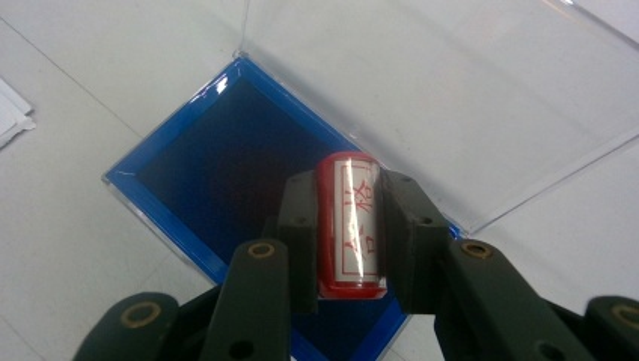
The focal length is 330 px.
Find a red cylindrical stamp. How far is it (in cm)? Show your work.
Pixel: (351, 277)
Edges: (349, 152), (352, 298)
Size in the image = sqrt((352 - 349)^2 + (298 - 152)^2) = 146 px
Real size ≈ 4.0 cm
Depth = focal length * real size / size in the image = 330 * 4.0 / 146 = 9.0 cm
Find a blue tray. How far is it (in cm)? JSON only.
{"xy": [198, 179], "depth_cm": 14.1}
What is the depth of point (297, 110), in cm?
15.2
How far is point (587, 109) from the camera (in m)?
0.180
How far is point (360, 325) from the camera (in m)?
0.129
